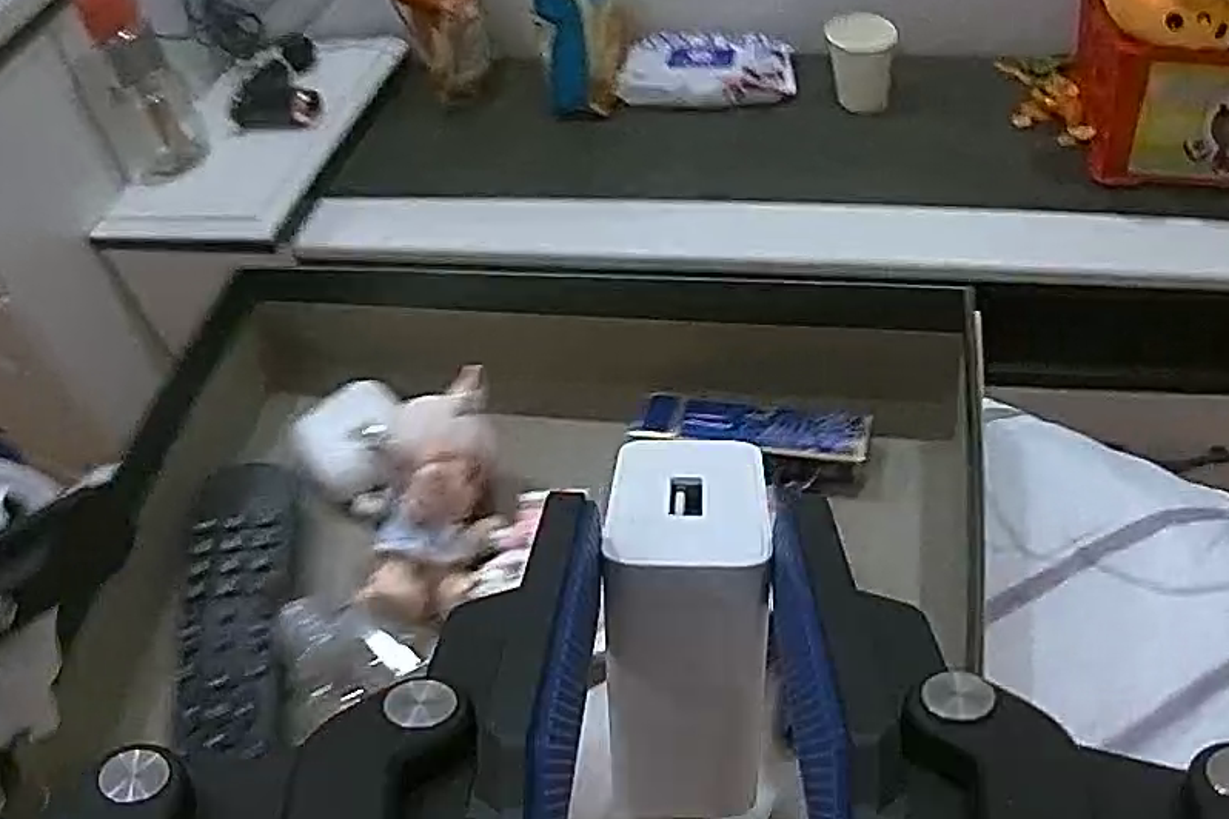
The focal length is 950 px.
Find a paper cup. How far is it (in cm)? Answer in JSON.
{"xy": [855, 40], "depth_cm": 97.2}
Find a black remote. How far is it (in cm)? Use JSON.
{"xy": [239, 534], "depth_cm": 30.2}
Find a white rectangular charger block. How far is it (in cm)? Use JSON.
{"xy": [684, 513], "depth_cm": 12.3}
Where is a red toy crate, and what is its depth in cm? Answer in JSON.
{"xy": [1180, 117], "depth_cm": 81.3}
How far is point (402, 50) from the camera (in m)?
1.183
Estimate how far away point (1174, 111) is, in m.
0.812
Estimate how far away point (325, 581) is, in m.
0.306
